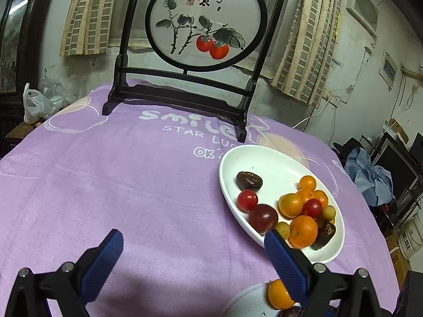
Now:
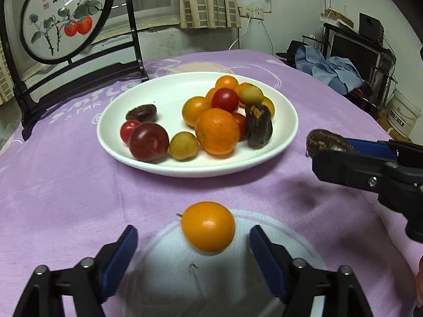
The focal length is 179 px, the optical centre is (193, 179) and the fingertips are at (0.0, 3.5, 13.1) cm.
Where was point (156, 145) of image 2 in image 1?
[270, 227]
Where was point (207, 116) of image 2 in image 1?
[306, 222]
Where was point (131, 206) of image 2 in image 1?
[234, 261]
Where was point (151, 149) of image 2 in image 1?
[266, 228]
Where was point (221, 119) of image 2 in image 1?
[312, 227]
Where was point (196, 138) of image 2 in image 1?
[290, 230]
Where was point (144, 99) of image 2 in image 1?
[246, 161]
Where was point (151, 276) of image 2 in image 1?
[237, 315]
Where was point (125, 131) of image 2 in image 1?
[246, 199]
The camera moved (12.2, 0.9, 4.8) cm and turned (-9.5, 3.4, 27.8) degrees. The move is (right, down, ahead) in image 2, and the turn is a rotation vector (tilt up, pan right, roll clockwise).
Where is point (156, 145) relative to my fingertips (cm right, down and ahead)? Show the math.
Same point in image 1: (270, 227)
Lens distortion: too large to triangulate
Estimated depth: about 15.7 cm
Right of the camera = (x - centre x) * depth / focal length = (156 - 193) * 15.7 / 179 = -3.2 cm
Down from the camera = (y - centre y) * depth / focal length = (145 - 179) * 15.7 / 179 = -3.0 cm
Offset = (right, down, depth) - fingertips = (-3.2, -3.0, 15.7) - (0.0, 3.5, 13.1) = (-3.2, -6.5, 2.6) cm
Between the fingers? no
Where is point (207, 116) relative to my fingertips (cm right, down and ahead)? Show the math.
Same point in image 1: (306, 222)
Lens distortion: too large to triangulate
Estimated depth: about 15.4 cm
Right of the camera: about 1.3 cm
Down from the camera: about -5.8 cm
Offset = (right, down, depth) - fingertips = (1.3, -5.8, 15.4) - (0.0, 3.5, 13.1) = (1.3, -9.3, 2.3) cm
Between the fingers? no
